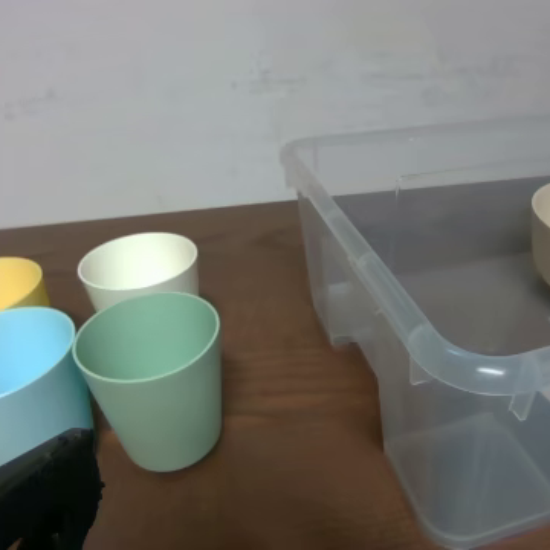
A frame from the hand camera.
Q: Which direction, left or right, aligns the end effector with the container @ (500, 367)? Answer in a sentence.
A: The container @ (500, 367) is positioned to the gripper's right.
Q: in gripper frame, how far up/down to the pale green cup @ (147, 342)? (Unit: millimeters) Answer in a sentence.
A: For the arm to point straight at the pale green cup @ (147, 342), its up/down shift in the gripper's own frame is 101 mm down.
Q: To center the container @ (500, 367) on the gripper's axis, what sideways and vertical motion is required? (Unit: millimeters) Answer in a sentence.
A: To line the gripper up with the container @ (500, 367) in its own frame, it should move 58 mm to the right and 26 mm down.
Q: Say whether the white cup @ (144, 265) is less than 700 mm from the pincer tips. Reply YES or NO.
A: YES
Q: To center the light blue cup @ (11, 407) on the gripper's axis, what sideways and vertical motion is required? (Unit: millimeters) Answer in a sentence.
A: The in-plane displacement from the gripper axis to the light blue cup @ (11, 407) amounts to 150 mm to the left and 88 mm down.
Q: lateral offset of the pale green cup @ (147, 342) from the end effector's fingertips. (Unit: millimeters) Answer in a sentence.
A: The left/right gap between the gripper fingers and the pale green cup @ (147, 342) measures 110 mm to the left.
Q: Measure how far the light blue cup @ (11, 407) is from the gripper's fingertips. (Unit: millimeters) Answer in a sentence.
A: Measured at the fingertips, my distance to the light blue cup @ (11, 407) is 207 mm.
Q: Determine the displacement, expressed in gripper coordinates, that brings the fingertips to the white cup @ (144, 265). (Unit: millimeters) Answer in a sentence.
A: The fingertips will meet the white cup @ (144, 265) after a gripper-frame move of 133 mm to the left, 81 mm down and 260 mm forward.
